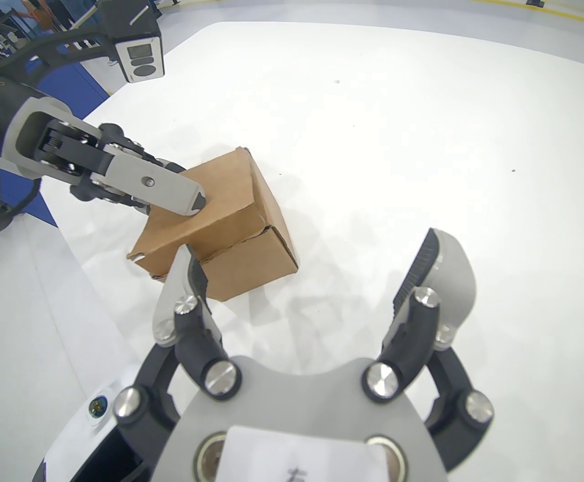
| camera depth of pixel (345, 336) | 16.4 cm |
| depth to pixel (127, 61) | 15.8 cm |
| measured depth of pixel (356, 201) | 21.6 cm |
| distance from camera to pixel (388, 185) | 21.8 cm |
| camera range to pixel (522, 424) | 11.9 cm |
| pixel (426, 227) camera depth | 19.1 cm |
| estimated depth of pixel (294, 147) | 27.0 cm |
